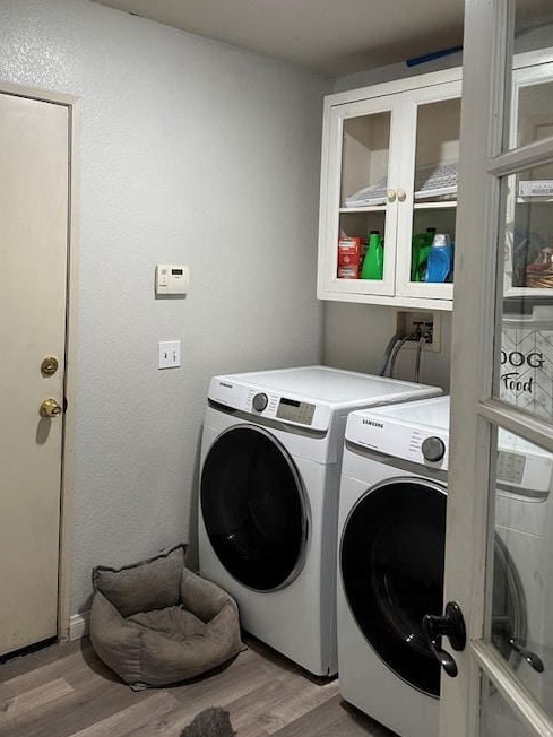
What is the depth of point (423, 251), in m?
2.602
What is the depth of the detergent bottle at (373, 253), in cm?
278.5
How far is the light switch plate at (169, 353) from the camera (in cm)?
271.1
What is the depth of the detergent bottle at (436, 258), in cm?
251.4
